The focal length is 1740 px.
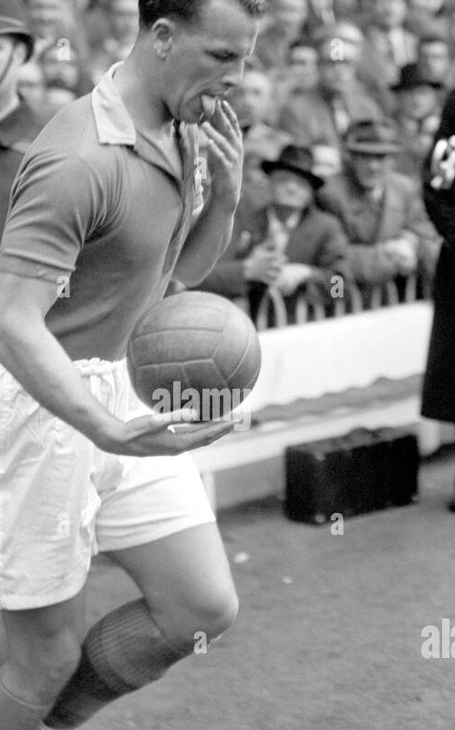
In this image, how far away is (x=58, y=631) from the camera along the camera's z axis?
3.61 metres

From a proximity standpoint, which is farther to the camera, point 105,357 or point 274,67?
point 274,67

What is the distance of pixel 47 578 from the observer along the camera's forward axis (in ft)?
11.5

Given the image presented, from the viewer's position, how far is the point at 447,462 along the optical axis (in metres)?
8.28

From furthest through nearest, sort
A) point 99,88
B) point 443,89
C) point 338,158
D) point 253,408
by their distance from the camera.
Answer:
point 443,89, point 338,158, point 253,408, point 99,88

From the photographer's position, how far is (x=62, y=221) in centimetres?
317

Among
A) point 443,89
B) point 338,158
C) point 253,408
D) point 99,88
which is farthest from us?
point 443,89

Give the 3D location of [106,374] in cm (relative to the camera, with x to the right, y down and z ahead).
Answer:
(-25, 2, 353)

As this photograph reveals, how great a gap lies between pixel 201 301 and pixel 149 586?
67cm

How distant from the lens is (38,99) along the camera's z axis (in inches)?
319

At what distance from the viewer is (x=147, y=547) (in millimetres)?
3640

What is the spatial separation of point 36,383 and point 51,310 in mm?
328

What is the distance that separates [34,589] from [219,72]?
109cm

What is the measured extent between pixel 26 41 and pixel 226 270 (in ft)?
6.75

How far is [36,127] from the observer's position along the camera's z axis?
5086 mm

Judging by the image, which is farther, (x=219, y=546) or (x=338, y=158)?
(x=338, y=158)

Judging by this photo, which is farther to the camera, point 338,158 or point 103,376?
point 338,158

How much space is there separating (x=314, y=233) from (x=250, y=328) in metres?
4.55

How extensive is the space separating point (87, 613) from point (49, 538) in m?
2.55

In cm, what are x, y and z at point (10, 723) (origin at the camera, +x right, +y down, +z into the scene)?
(-46, 76, 365)

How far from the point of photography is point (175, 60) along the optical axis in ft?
10.8

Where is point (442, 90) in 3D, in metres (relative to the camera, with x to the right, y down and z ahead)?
(1.34, -1.71, 10.99)

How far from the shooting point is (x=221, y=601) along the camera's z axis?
3.63 meters
